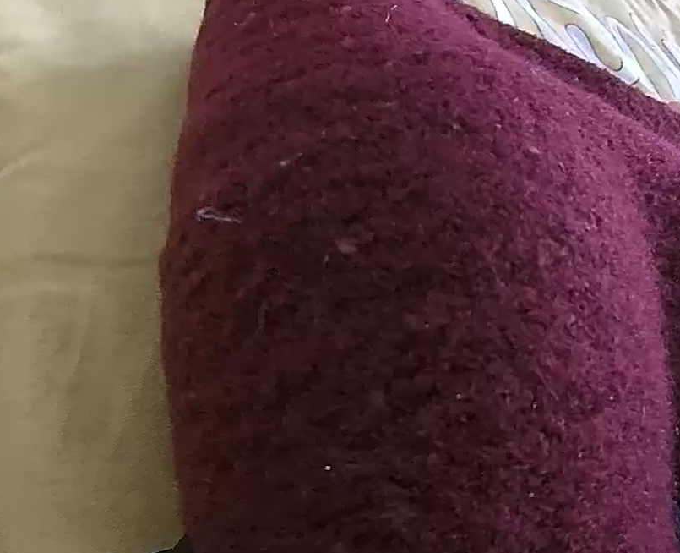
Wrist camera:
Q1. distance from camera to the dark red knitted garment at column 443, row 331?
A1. 0.068 m

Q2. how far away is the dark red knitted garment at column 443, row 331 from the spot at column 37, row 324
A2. 0.097 m

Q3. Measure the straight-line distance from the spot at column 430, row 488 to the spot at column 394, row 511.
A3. 0.005 m

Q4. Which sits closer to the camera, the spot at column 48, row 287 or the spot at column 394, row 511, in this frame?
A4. The spot at column 394, row 511

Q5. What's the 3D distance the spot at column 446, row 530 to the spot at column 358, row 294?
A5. 0.034 m

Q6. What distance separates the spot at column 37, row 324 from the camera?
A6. 0.110 m

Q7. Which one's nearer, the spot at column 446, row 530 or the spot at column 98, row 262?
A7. The spot at column 446, row 530

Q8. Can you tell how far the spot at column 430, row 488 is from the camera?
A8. 0.060 m

